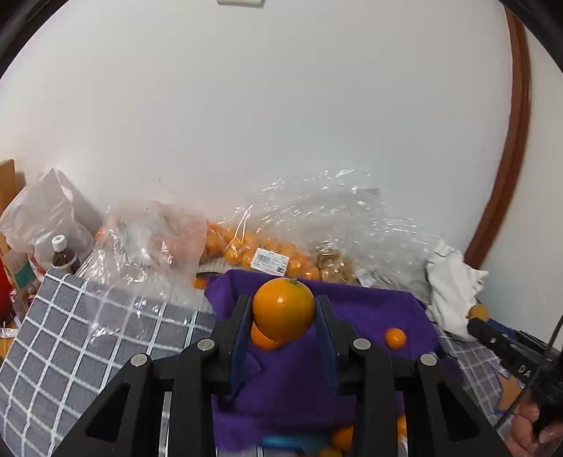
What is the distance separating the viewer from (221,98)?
1.140ft

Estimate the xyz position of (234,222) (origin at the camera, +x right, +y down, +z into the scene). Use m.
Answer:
(-0.083, -0.010, 0.392)

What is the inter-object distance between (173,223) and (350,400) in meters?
0.35

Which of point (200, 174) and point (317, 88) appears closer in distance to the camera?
point (317, 88)

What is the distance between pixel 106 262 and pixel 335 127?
43.9cm

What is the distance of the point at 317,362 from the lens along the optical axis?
0.24 metres

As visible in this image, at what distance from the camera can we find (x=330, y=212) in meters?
0.43

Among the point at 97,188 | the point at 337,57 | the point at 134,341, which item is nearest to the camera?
the point at 134,341

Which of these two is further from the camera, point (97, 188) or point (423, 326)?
point (97, 188)

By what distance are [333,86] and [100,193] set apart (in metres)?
0.54

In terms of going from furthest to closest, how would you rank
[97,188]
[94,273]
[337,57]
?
[97,188] → [337,57] → [94,273]

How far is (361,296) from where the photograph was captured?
1.115 ft

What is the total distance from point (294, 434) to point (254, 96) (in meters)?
0.48

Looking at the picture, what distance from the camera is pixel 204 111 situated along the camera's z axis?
1.164 feet

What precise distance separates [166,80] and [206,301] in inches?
15.65

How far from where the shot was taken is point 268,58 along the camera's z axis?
32.1 centimetres

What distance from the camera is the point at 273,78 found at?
0.34 metres

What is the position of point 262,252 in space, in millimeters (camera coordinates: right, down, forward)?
(-32, 40, 380)

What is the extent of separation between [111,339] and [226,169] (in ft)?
1.11

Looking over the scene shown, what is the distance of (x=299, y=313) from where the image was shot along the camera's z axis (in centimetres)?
10.3

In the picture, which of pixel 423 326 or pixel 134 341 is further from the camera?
pixel 423 326

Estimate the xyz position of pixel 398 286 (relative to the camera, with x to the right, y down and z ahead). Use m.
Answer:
(0.246, 0.117, 0.416)

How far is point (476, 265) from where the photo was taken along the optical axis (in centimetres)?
52.1
